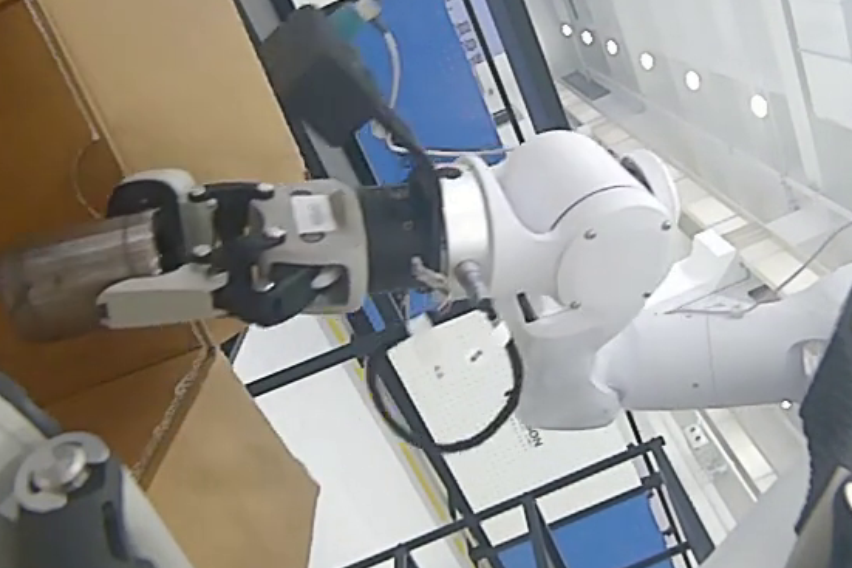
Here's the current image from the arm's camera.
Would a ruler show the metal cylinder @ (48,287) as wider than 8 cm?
No.
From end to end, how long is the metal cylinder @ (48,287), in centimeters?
Approx. 6.9 cm.
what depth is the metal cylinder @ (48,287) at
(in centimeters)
Approx. 32.3 cm.
